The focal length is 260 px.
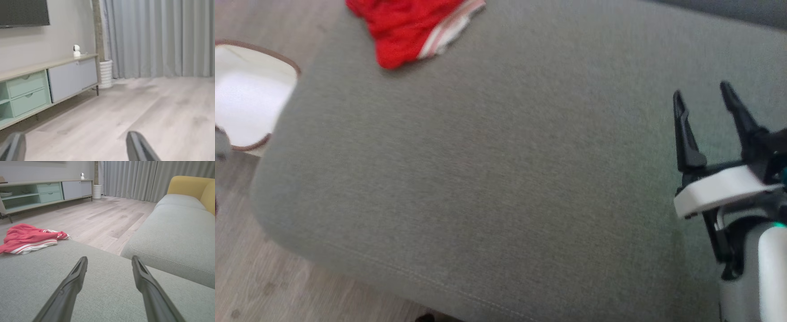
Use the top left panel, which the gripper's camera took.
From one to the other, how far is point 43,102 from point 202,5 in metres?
2.49

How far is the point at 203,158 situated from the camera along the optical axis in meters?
1.41

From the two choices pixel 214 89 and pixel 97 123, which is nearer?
pixel 97 123

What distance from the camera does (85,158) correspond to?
4.977 feet

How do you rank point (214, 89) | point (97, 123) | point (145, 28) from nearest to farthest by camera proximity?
point (97, 123), point (214, 89), point (145, 28)

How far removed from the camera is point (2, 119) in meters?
1.90

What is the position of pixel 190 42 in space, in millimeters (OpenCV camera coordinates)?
(1097, -493, 3694)

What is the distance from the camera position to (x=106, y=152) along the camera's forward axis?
1.57m

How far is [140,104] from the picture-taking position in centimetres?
259.8

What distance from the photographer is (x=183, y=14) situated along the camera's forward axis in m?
3.68

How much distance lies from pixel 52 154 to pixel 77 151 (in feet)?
0.54

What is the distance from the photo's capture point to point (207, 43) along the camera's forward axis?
360.4 centimetres

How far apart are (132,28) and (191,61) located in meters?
0.97

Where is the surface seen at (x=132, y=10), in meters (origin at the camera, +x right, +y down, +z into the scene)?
(0.346, -0.997, 3.960)

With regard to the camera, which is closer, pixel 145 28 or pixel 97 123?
pixel 97 123

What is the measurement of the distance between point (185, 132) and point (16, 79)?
129.3cm

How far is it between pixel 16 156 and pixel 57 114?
251.9 centimetres

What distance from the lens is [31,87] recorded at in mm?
2071

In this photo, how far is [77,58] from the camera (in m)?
2.71

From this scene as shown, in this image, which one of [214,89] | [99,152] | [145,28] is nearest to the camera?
[99,152]

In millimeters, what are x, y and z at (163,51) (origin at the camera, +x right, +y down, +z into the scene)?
(788, -400, 3867)

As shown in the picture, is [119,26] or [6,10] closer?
[6,10]

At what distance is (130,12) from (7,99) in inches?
103.34
